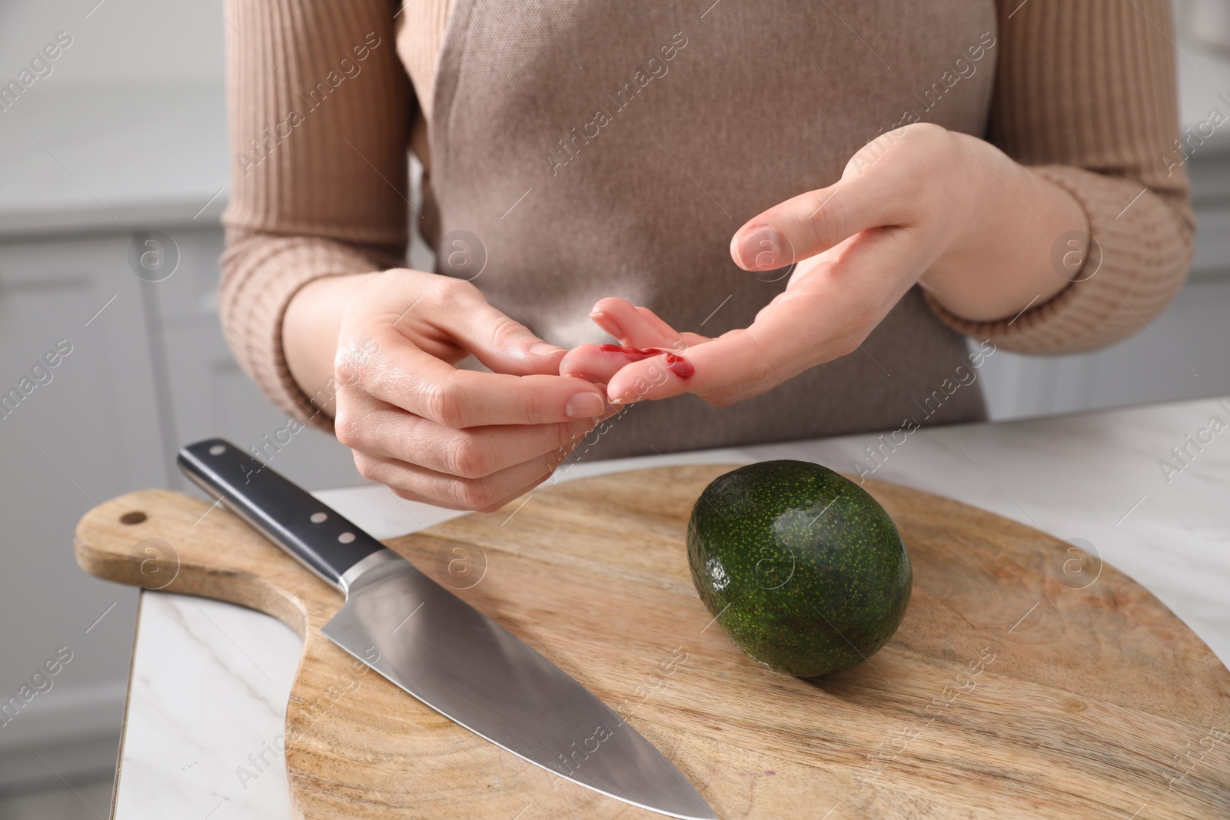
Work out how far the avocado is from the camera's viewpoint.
It's roughly 17.6 in from the lens.
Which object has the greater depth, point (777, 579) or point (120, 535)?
It would be point (120, 535).
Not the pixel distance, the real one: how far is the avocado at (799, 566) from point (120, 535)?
I'd say 11.2 in.
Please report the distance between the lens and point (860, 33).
Close to 22.9 in.
